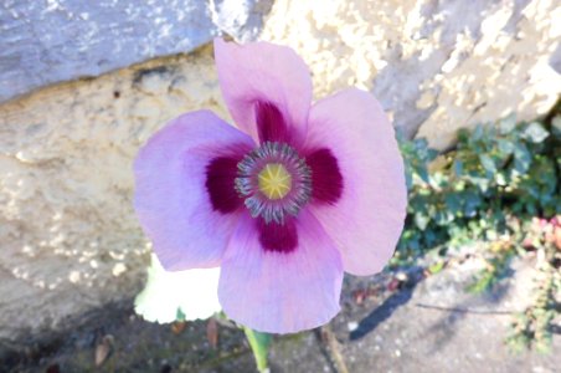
Q1. I need the length of the pink petal at (360, 178).
A. 1.2in
B. 2.4in
A1. B

Q2. Tell me the width of the papaver somniferum at (273, 190) in the real world.
A. 2.5in
B. 4.0in
A2. B

Q3. If I drew a straight line from the pink petal at (360, 178) to the papaver somniferum at (273, 190), how long would it be?
A. 1.8in
B. 3.4in
A3. A

